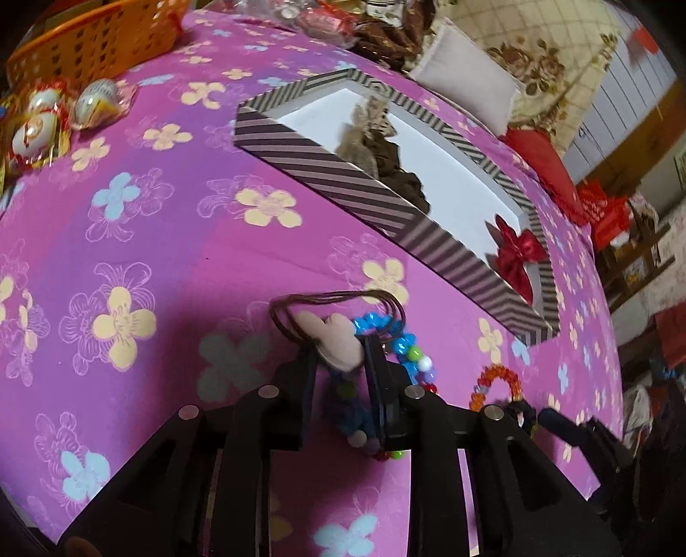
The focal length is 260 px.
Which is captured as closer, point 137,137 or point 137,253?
point 137,253

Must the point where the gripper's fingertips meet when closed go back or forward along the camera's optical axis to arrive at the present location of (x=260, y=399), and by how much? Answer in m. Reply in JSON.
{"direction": "back", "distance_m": 0.057}

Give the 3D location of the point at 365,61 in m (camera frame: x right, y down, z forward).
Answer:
(0.063, -0.525, 0.468)

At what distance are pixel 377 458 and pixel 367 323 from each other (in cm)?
7.8

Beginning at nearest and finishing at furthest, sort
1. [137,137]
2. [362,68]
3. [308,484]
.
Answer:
1. [308,484]
2. [137,137]
3. [362,68]

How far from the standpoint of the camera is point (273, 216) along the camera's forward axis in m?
0.163

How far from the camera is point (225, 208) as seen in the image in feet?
0.497

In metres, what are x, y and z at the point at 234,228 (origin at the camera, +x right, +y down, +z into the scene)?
(-0.063, -0.031, 0.148)

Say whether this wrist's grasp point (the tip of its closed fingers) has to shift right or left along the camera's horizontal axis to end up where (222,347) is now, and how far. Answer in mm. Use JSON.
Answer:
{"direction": "left", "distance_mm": 56}

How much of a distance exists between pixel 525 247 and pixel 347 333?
0.249m

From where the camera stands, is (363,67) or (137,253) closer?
(137,253)

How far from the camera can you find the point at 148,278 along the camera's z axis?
114 millimetres

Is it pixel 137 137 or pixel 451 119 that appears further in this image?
pixel 451 119

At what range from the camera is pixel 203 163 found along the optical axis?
16.0cm

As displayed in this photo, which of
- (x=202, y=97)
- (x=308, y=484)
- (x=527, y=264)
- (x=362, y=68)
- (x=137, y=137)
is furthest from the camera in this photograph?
(x=362, y=68)

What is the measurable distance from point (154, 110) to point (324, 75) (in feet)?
0.591

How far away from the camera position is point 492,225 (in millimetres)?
278

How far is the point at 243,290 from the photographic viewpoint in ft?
0.440

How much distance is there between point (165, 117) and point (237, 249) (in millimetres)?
164

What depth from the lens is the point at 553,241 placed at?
400 millimetres

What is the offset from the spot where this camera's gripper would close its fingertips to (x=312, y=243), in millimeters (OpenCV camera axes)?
(-17, -58, 34)

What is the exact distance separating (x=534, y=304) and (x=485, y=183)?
0.191 m

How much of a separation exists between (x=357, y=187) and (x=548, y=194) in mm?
782

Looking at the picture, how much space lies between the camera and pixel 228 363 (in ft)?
0.376

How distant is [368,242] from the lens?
184mm

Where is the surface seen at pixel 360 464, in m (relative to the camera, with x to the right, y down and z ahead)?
(0.011, 0.096, 0.114)

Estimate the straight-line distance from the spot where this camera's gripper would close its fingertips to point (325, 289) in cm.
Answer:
3.8
